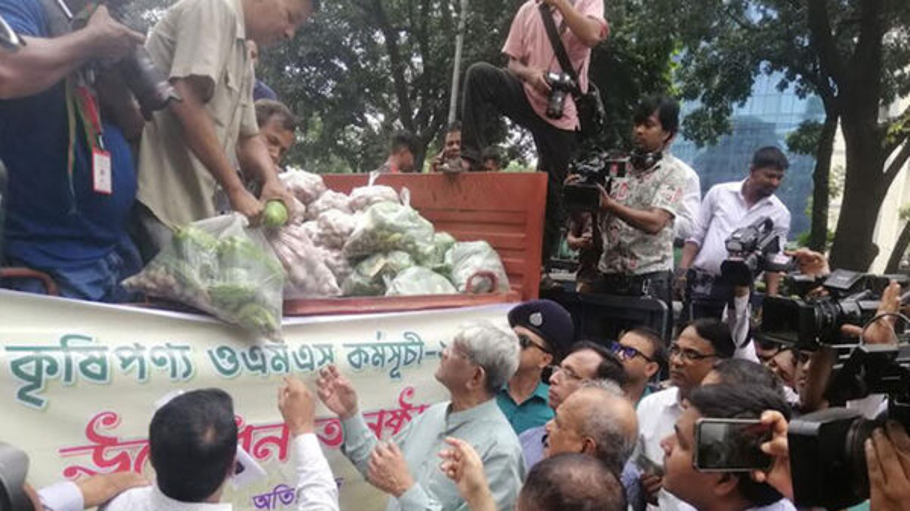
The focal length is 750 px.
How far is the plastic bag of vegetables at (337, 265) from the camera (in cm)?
304.3
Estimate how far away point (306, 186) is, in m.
3.35
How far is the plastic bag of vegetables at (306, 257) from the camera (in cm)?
259.2
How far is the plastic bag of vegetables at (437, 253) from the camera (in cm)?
316.1
